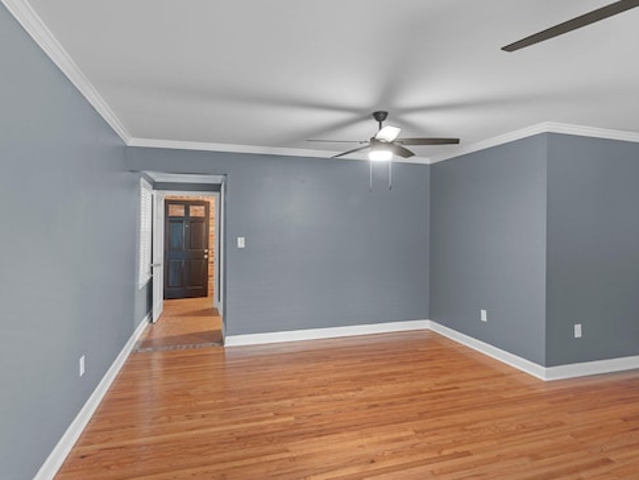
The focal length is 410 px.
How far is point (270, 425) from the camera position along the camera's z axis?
2.84 meters

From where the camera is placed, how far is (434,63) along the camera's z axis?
2.40 metres

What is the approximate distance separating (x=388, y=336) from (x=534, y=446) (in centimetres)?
264

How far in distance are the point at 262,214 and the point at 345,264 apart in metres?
1.20

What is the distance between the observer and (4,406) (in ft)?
5.74

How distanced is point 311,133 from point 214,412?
2.67m

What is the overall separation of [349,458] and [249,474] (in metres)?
0.58

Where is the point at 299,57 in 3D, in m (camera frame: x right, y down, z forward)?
(-0.11, -1.05, 2.36)

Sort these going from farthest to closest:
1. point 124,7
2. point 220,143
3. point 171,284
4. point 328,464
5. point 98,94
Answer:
point 171,284
point 220,143
point 98,94
point 328,464
point 124,7

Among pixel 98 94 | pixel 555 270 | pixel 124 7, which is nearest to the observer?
pixel 124 7

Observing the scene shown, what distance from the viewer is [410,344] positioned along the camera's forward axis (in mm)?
4743

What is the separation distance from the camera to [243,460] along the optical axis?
94.8 inches

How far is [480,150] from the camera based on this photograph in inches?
176

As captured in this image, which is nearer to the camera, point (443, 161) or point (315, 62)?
point (315, 62)

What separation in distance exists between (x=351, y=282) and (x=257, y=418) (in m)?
2.47

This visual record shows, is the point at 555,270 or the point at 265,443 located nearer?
the point at 265,443

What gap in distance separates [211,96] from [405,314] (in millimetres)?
3625

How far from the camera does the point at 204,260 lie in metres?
8.15

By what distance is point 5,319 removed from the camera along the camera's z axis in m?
1.77

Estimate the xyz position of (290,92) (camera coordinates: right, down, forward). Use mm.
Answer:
(-204, -1056, 2951)

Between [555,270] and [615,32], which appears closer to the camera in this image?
[615,32]

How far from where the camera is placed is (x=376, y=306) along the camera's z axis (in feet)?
17.2

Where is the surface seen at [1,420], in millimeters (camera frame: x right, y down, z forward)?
(-1292, 734, 1728)
